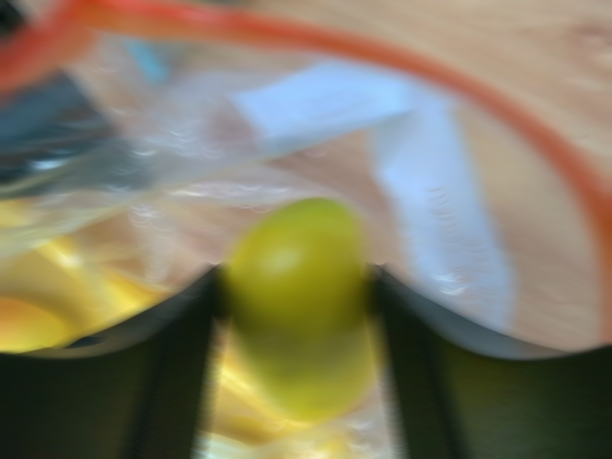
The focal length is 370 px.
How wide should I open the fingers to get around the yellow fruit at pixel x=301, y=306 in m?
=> Roughly 0.055m
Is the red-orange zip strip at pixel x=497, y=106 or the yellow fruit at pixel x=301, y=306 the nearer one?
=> The yellow fruit
